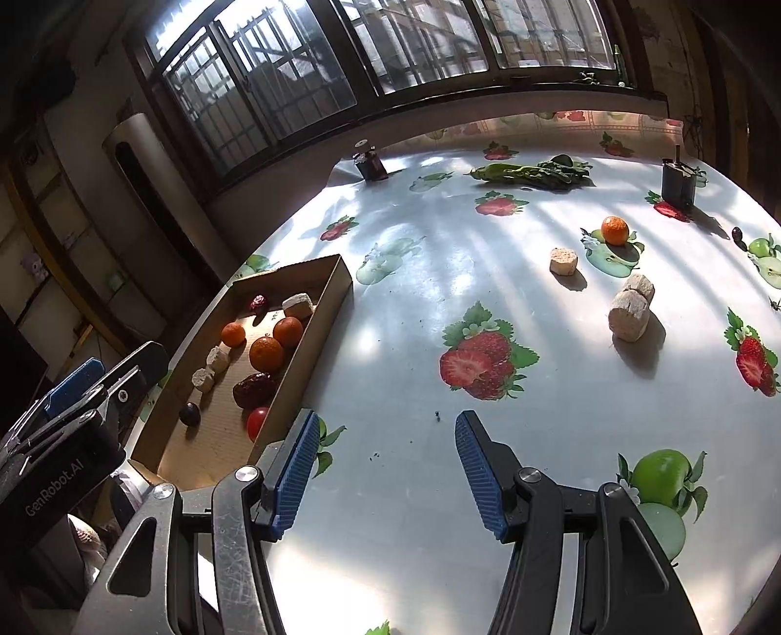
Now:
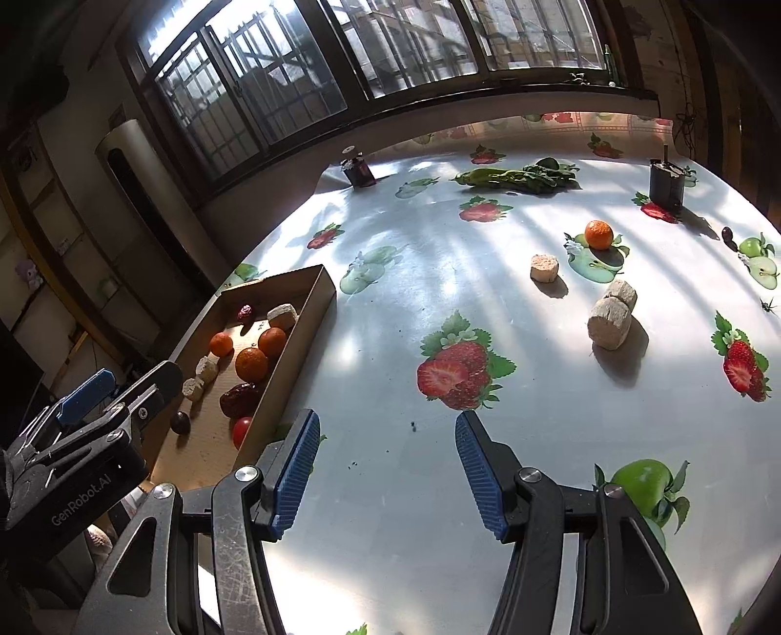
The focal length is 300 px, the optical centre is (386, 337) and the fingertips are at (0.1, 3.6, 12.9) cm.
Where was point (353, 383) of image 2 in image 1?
[374, 373]
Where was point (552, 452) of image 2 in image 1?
[576, 442]
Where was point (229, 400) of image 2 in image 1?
[242, 390]
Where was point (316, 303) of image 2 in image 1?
[332, 293]
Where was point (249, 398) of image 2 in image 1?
[264, 388]
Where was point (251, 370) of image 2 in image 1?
[266, 359]
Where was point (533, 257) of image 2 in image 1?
[552, 250]
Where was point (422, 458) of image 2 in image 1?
[446, 449]
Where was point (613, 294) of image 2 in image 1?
[632, 287]
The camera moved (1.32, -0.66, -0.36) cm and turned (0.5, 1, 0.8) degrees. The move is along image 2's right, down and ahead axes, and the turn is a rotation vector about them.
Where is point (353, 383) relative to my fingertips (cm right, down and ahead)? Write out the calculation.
In image 1: (374, 373)
Lens distortion: small
Without the rotation = (374, 373) rotated by (-0.5, -1, -0.8) degrees = (369, 376)
Shift in x = 369 - 353 = 16 px
Pixels from centre = 369 - 386 = -17 px
Depth = (focal length × move right - pixels from centre × move ahead) / shift = (300 × 1.32 - (-17) × (-0.36)) / 16 = (396 - 6.12) / 16 = 389.88 / 16 = 24.4 cm
Right of the camera = (x - centre x) × depth / focal length = (353 - 386) × 24.4 / 300 = -2.7 cm
Down from the camera = (y - centre y) × depth / focal length = (383 - 337) × 24.4 / 300 = 3.7 cm
Offset = (right, down, depth) - fingertips = (-2.7, 3.7, 24.4) - (0.1, 3.6, 12.9) = (-2.8, 0.1, 11.5) cm
Would the fingertips close on that exact spot? no
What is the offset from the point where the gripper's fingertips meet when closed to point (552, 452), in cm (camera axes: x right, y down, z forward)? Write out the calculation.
In image 1: (576, 442)
Lens distortion: too large to triangulate
Depth by eye ≈ 15.3 cm
Right of the camera ≈ 10.1 cm
Down from the camera ≈ 7.0 cm
Offset = (right, down, depth) - fingertips = (10.1, 7.0, 15.3) - (0.1, 3.6, 12.9) = (10.0, 3.4, 2.4) cm
Would the fingertips close on that exact spot? no
